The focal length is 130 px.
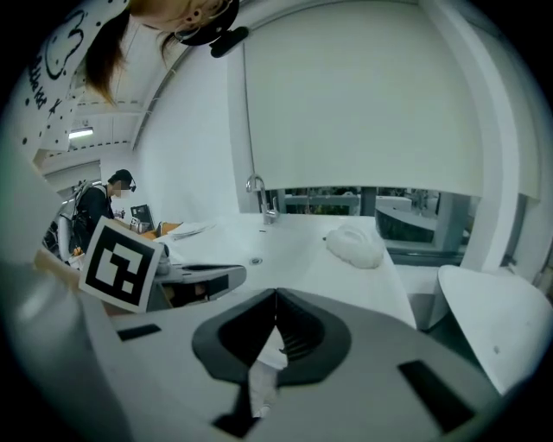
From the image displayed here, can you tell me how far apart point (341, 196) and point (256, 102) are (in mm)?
1115

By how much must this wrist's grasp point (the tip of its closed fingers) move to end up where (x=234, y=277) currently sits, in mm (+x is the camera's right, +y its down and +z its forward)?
(-54, 27, 63)

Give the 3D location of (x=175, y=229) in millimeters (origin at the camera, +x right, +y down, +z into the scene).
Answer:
(-566, 45, 611)

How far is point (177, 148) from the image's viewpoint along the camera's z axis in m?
1.016

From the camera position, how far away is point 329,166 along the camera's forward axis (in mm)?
669

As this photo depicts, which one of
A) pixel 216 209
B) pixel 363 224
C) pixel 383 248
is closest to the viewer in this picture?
pixel 383 248

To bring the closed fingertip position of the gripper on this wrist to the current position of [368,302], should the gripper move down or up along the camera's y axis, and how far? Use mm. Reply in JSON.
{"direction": "down", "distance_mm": 92}

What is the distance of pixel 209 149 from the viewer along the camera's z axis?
814 millimetres

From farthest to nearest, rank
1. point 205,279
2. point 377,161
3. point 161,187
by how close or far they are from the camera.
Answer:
point 161,187 → point 377,161 → point 205,279

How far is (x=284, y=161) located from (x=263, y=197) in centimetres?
31.4

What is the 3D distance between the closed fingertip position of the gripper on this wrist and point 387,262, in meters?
0.322

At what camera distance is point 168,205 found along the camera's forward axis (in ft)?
4.772

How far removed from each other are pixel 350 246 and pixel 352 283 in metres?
0.105

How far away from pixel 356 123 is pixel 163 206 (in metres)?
2.401

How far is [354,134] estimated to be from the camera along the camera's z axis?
549 millimetres

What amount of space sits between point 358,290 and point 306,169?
0.685 m

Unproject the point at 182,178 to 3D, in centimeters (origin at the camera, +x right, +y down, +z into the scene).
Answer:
(-94.8, -42.7, 109.0)

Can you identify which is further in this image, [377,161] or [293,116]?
[293,116]

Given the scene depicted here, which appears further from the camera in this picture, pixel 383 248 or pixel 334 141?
pixel 334 141

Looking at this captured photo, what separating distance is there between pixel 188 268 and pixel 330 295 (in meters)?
0.247

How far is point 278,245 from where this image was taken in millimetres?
518

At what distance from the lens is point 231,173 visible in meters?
0.783

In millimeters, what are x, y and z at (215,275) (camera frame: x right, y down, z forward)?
(-77, 67, 144)

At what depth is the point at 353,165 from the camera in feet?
1.991

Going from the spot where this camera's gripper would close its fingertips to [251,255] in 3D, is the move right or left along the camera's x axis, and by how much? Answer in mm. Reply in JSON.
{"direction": "left", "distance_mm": 97}

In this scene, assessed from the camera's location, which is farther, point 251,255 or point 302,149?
point 302,149

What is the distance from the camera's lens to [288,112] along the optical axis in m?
0.662
